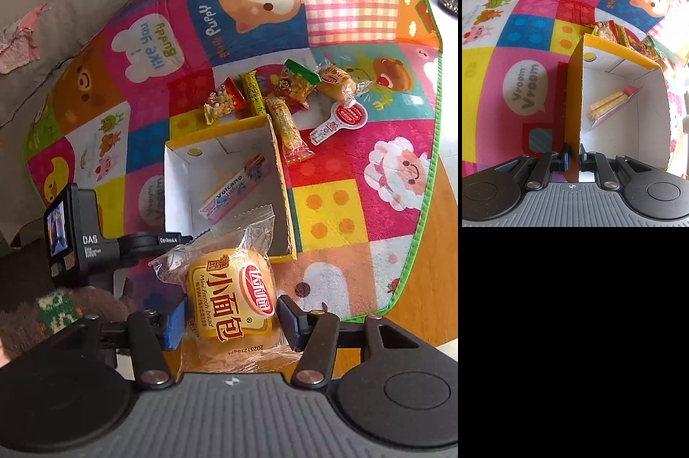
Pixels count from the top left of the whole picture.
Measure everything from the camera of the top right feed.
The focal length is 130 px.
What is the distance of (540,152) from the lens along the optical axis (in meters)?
0.18

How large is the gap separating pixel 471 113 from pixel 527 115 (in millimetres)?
90

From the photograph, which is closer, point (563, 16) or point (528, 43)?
point (528, 43)

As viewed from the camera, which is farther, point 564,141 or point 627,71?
point 627,71

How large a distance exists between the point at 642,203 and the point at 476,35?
320mm

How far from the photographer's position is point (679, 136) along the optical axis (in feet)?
1.07

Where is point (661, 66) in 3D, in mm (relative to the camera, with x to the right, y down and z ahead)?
(240, -132, 287)

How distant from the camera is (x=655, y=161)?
0.18 m

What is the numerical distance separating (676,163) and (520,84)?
47.9 cm

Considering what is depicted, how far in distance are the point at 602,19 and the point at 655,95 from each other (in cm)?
23.8

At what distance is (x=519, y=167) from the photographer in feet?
0.24

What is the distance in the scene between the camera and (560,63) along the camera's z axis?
21.0cm

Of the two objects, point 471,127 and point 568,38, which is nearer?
point 471,127

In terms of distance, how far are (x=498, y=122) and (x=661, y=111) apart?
252mm

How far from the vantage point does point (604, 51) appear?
17.3cm

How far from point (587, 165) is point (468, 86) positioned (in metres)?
0.20

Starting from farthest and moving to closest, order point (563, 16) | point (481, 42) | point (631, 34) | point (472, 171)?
point (631, 34)
point (563, 16)
point (481, 42)
point (472, 171)

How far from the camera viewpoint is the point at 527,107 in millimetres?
180

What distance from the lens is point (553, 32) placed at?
217 millimetres

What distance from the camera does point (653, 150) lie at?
187 millimetres

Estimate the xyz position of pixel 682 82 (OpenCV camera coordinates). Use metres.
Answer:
(0.454, -0.136, 0.400)

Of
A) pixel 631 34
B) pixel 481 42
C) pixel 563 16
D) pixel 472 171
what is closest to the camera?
pixel 472 171

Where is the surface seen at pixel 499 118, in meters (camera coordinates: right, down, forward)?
(-0.107, 0.006, 0.163)
